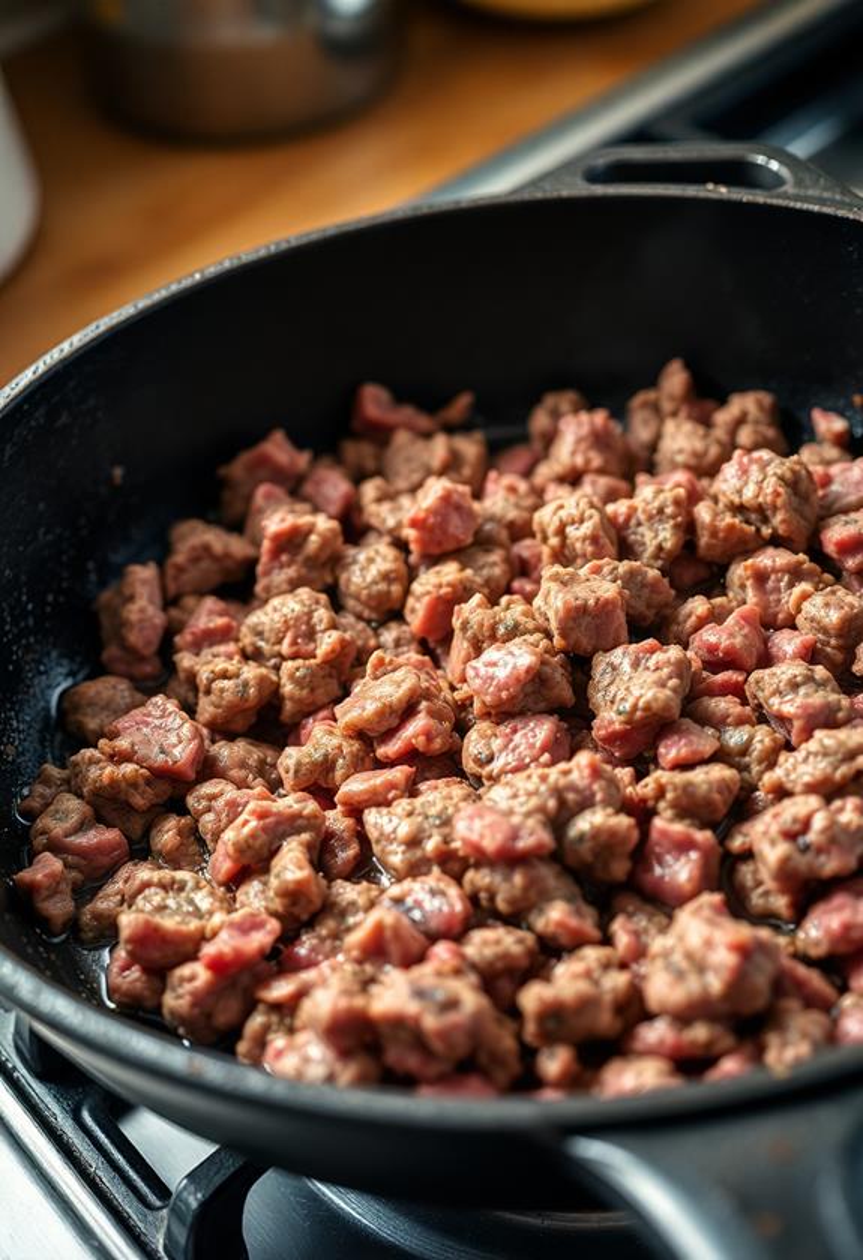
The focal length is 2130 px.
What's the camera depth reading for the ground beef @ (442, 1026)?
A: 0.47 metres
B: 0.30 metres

A

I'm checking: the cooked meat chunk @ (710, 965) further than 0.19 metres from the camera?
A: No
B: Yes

B

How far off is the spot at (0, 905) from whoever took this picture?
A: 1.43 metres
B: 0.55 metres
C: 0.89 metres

B

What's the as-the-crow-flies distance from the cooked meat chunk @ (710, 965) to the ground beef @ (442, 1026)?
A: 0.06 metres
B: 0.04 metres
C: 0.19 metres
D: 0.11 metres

A

